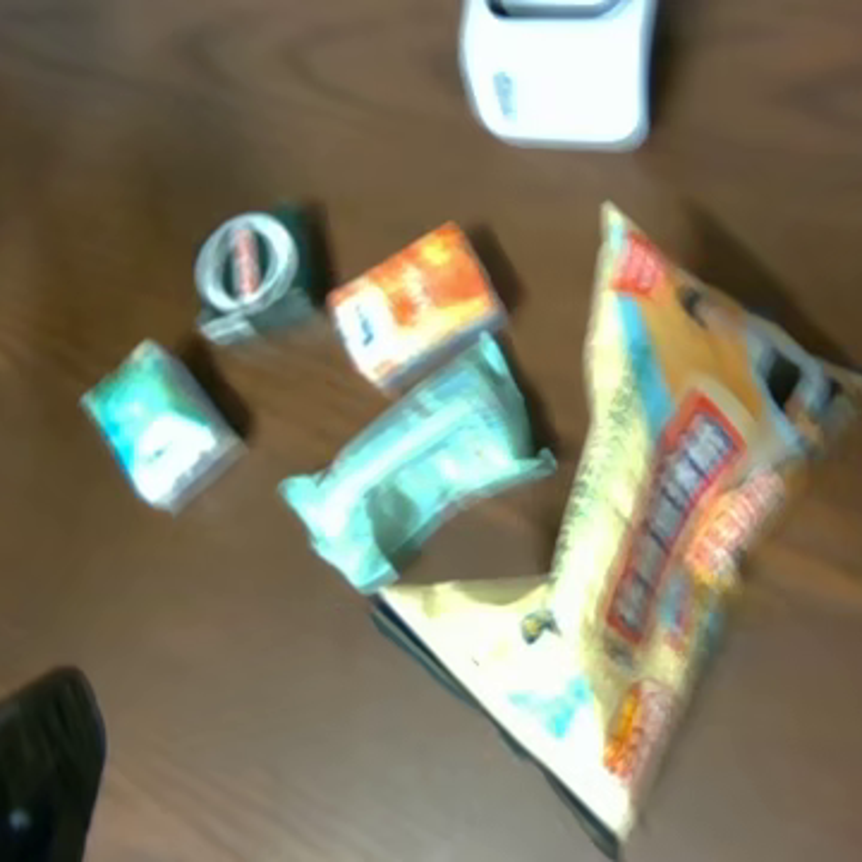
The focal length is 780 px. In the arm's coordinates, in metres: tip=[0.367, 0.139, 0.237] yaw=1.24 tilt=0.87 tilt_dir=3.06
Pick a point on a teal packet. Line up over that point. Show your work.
Teal packet: at (444, 451)
Going straight down, the gripper lands at: (625, 744)
Offset right in the image: about -0.071 m
Offset up in the image: about 0.118 m
Image right, in the arm's axes = (cos(yaw), sin(yaw)) = (cos(1.24), sin(1.24)) = (0.325, 0.946)
Image up, in the arm's axes = (-sin(yaw), cos(yaw)) = (-0.946, 0.325)
Move = offset right * image right + offset up * image up = -0.071 * (0.325, 0.946) + 0.118 * (-0.946, 0.325) = (-0.135, -0.029) m
Target = tip + move = (0.367, 0.139) + (-0.135, -0.029) = (0.232, 0.110) m
Distance to move = sqrt((-0.135)^2 + (-0.029)^2) = 0.138 m
Lined up already (within 0.02 m)? 0.138 >= 0.02, so no
